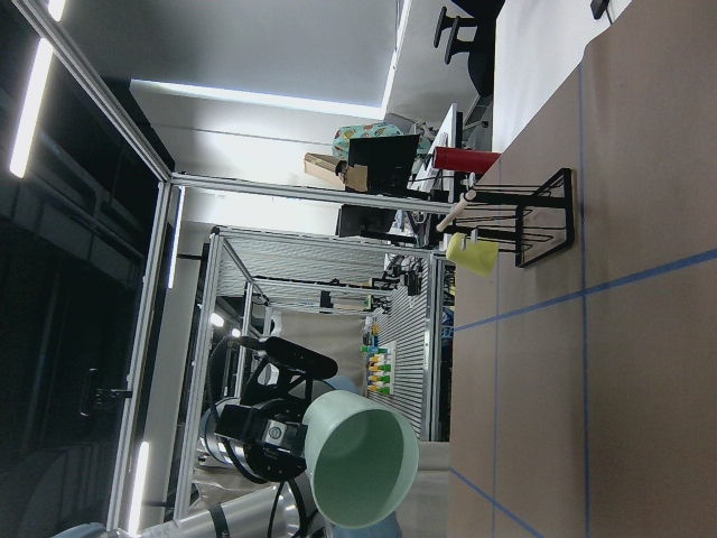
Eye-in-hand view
The spot at pixel (671, 326) and the spot at pixel (567, 437): how much farther off is the second one, in centimetres? Leave out the unit. Answer: 22.4
The spot at pixel (673, 142) and the spot at pixel (612, 212): how much farther off is the second one, in centimetres? Leave out the unit. Answer: 12.6
The spot at pixel (694, 200) and the spot at pixel (455, 494): how much farther off is the second one, in centimetres? Leave out the unit. Answer: 83.3
Quick sanity check: the spot at pixel (400, 457) more than 59 cm out from the camera? Answer: No.
